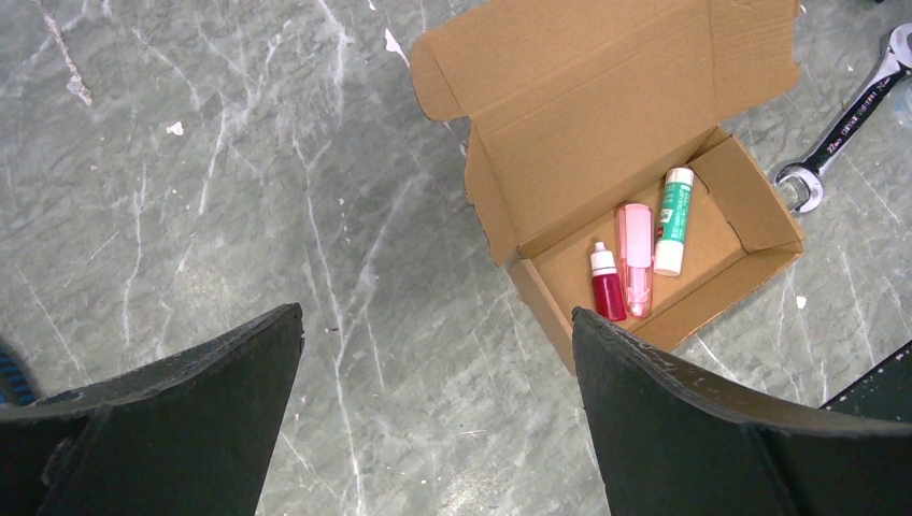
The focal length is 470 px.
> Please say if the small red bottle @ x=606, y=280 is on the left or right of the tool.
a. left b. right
b.
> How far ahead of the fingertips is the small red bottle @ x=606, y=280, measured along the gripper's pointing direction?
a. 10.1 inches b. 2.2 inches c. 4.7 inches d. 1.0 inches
c.
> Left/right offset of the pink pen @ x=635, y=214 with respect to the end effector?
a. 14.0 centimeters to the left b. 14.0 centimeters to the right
b.
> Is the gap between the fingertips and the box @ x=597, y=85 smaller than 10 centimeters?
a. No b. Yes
a.
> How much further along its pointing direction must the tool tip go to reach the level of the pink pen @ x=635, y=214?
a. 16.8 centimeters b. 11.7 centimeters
a.
